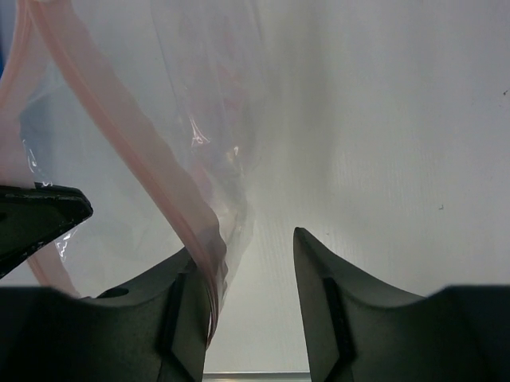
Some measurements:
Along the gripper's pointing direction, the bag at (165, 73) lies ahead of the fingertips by 24.2 cm.
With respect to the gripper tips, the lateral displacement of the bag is 10.0 cm left.
